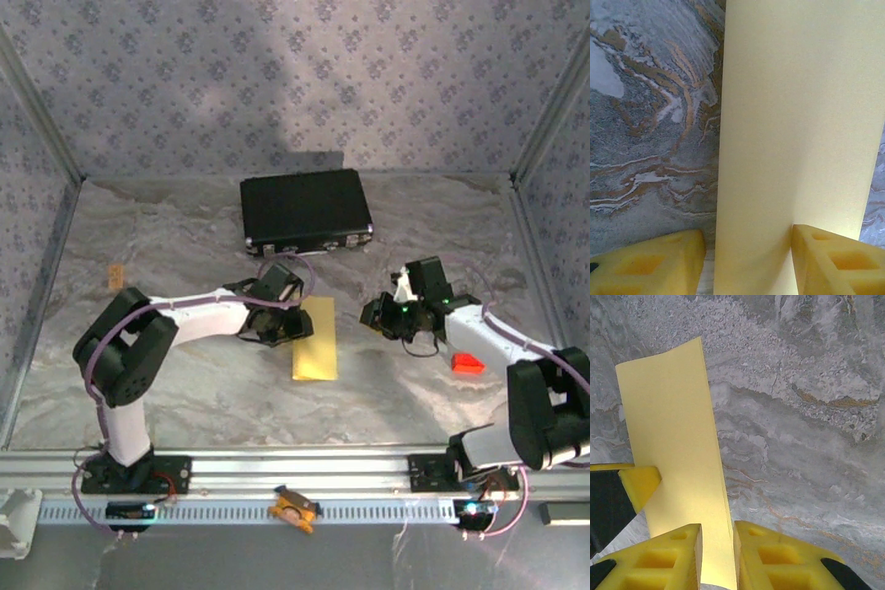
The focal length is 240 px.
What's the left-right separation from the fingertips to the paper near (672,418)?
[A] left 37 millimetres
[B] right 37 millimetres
[A] left 37 millimetres

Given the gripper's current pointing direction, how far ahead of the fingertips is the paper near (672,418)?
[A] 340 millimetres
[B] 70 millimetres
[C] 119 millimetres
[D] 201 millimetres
[C] 119 millimetres

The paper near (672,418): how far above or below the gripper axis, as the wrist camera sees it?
Up 5 millimetres

